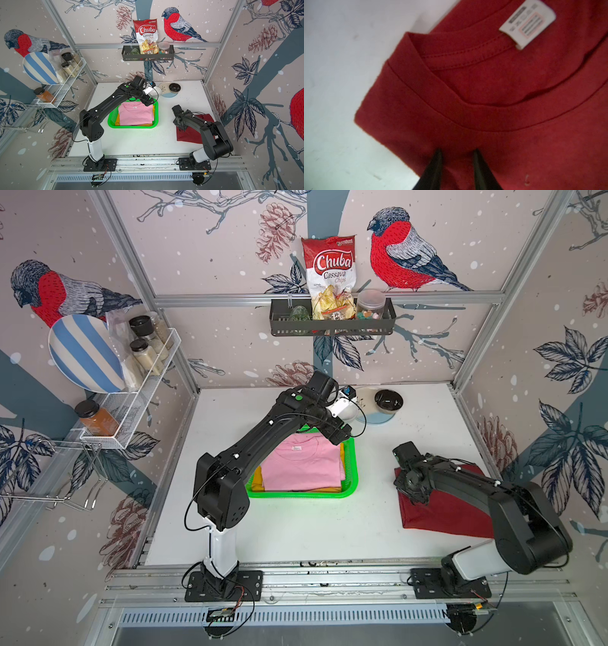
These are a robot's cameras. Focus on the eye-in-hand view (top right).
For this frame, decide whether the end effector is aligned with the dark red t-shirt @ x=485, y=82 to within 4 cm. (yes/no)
No
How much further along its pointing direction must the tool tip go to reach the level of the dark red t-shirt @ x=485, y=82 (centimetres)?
About 1.3 cm
